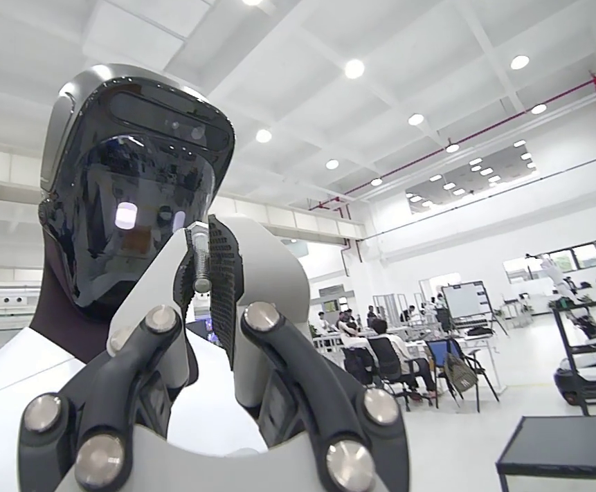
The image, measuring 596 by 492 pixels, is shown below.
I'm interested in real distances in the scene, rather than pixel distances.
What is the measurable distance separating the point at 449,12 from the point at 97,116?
16.414 feet

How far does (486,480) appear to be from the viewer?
7.784 ft

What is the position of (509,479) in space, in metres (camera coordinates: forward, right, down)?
(0.761, 0.443, 0.491)

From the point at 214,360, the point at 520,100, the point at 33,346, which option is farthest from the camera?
the point at 520,100

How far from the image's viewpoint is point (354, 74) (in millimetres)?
4480

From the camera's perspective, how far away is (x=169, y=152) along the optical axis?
0.264 metres

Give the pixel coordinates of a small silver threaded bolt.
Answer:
(200, 261)

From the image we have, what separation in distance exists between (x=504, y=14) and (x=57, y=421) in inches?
221.99

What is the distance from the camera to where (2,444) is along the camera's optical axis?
169 mm

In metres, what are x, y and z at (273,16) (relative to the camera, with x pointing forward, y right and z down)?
(3.343, -0.251, -2.366)

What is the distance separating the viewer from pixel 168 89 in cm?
24.2

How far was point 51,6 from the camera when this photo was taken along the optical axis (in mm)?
2547

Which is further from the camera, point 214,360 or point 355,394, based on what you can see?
point 214,360

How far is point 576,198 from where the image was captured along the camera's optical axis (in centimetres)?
614.8

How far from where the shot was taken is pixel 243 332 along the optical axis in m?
0.084

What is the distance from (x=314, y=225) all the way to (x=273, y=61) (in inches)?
146.06

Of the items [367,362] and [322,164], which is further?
[322,164]

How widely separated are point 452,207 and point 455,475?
5527mm
